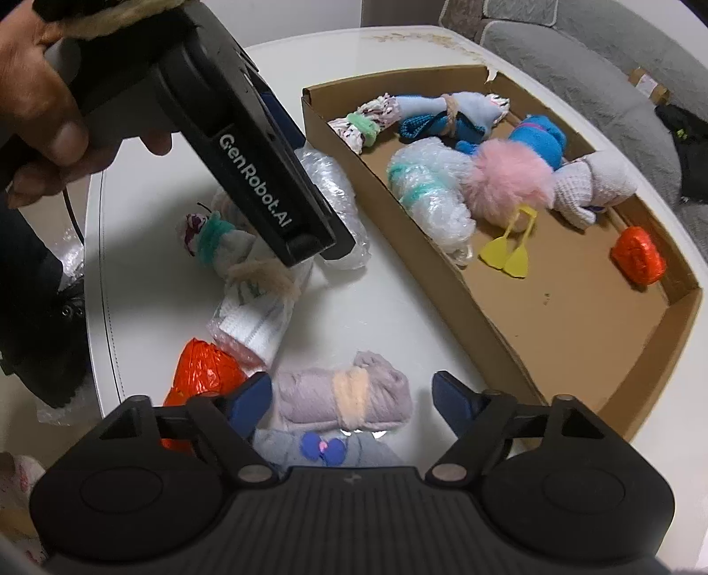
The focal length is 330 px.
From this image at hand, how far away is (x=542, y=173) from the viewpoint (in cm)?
17.9

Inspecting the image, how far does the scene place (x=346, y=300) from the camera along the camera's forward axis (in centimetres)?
18.9

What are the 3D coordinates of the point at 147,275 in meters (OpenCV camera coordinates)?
(-0.149, -0.018, 0.202)

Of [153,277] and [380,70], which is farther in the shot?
[380,70]

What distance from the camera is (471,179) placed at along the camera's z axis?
0.185 metres

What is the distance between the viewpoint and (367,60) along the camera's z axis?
0.340 meters

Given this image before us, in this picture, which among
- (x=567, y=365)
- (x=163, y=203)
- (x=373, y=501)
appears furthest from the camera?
(x=163, y=203)

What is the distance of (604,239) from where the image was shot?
0.690ft

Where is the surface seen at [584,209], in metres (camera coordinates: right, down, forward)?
(0.172, -0.069, 0.201)

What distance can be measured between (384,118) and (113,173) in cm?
28.7

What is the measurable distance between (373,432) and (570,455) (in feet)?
0.364

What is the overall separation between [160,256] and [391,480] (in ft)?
0.732

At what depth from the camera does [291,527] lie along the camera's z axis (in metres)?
0.043

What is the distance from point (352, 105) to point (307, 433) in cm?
24.5

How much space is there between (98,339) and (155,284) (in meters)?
0.060

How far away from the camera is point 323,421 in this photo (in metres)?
0.148

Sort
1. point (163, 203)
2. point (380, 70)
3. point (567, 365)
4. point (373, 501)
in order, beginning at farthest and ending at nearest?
point (380, 70), point (163, 203), point (567, 365), point (373, 501)

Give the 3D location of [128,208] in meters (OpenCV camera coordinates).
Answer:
(-0.206, -0.084, 0.238)

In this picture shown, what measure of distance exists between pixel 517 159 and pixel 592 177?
0.077 m

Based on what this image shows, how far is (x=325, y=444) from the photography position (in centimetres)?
14.4

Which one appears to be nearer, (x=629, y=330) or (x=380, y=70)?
(x=629, y=330)

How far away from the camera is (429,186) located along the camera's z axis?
0.172 m

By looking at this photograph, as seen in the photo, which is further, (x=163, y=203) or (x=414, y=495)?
(x=163, y=203)
